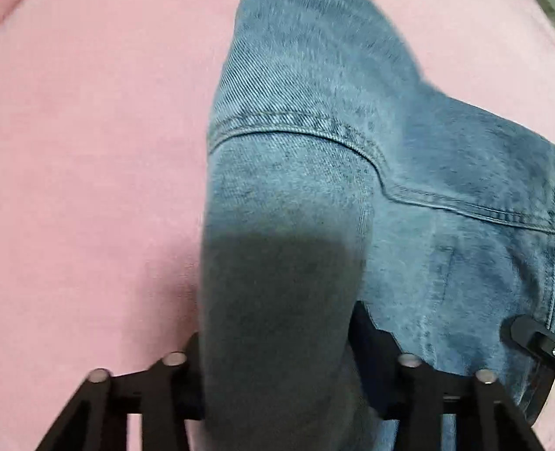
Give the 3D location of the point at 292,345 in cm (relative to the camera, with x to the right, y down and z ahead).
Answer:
(0.5, 3.8, 8.1)

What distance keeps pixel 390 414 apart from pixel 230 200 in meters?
0.08

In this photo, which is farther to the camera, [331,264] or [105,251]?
[105,251]

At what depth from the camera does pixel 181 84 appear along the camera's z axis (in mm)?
199

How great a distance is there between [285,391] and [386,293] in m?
0.11

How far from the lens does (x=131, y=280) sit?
17.4 cm

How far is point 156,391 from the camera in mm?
60

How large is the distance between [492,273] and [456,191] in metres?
0.07

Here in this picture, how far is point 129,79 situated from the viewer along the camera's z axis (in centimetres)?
20.4

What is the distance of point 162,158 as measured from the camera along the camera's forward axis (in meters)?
0.19

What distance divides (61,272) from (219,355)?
7.41 inches

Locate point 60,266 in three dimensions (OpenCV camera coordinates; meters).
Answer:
(-0.184, 0.031, 0.174)

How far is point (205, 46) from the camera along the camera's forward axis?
207 millimetres

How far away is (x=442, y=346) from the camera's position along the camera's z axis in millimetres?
160

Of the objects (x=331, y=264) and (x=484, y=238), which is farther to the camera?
(x=484, y=238)

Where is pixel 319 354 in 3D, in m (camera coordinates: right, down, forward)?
(0.014, 0.044, 0.085)

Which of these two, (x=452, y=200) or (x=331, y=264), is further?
(x=452, y=200)

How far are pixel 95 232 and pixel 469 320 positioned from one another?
11.76 inches

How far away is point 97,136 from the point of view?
0.633ft

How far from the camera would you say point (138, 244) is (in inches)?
7.02

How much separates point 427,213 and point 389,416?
0.15 metres
